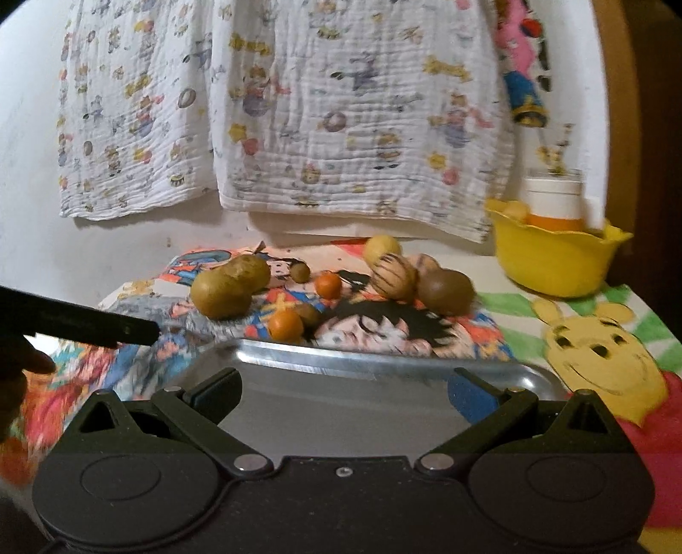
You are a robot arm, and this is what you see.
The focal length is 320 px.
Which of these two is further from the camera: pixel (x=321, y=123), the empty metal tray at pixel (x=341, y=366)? Pixel (x=321, y=123).
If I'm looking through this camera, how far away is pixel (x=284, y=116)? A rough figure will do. 0.42 meters.
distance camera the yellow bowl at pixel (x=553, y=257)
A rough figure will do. 0.31 meters.
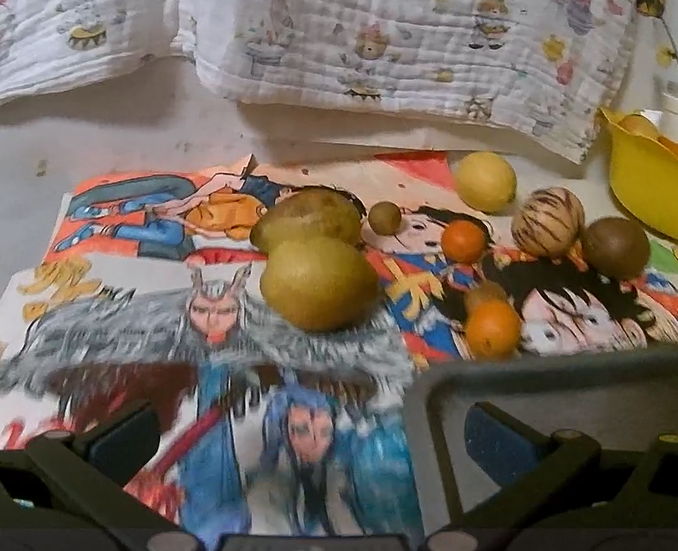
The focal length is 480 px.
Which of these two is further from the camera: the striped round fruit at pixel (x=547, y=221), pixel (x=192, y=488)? The striped round fruit at pixel (x=547, y=221).
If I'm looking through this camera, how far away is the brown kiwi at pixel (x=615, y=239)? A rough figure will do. 0.34 meters.
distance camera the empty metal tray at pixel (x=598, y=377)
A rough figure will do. 0.25 meters.
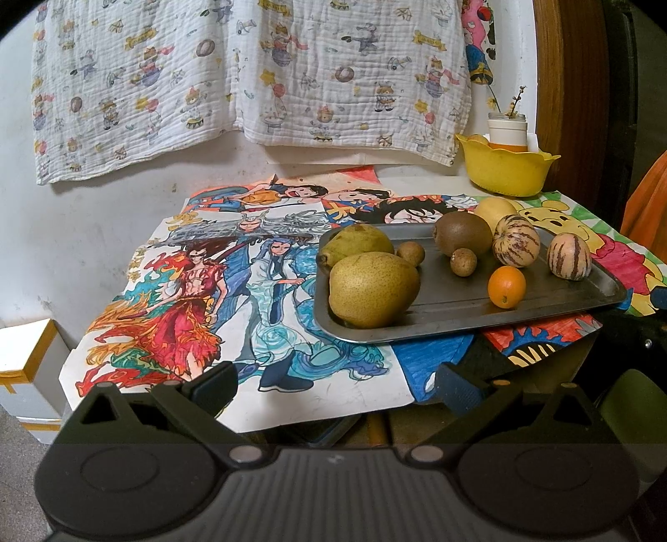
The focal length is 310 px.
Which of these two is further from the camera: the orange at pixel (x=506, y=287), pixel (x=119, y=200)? Pixel (x=119, y=200).
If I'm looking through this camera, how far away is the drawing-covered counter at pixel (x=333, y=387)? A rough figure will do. 0.18 meters.
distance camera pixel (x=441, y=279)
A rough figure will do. 0.28 meters.
